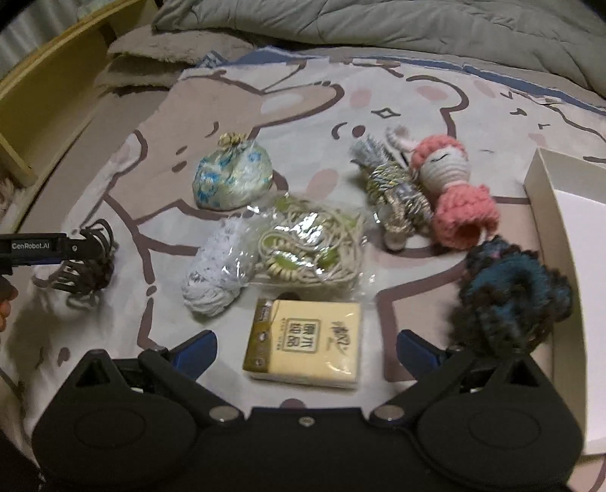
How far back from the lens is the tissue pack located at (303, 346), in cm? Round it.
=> 17
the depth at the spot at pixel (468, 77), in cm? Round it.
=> 33
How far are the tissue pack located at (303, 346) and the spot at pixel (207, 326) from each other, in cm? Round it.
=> 9
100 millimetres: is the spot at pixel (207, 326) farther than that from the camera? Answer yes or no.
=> Yes
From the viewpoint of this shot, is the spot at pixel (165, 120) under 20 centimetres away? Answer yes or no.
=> No
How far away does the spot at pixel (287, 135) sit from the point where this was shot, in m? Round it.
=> 0.33
